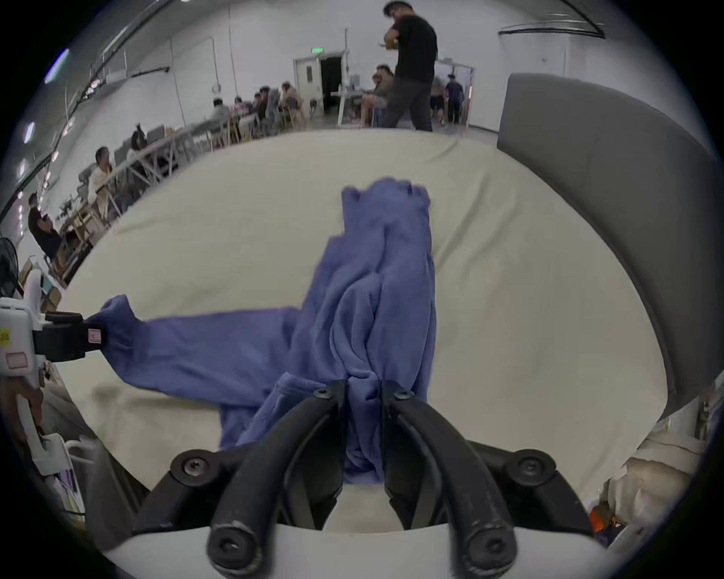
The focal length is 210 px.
**Checking: how far is point (390,172) from my camera right now?**
Approx. 484 mm.

**From the camera's point of view, is point (466,267) more than 100 mm away?**
Yes.

**Give me the range from the camera to point (283,309).**
Approx. 228 mm.

**Could you figure out which of point (307,295) and point (407,205) is farther away?**
Point (407,205).

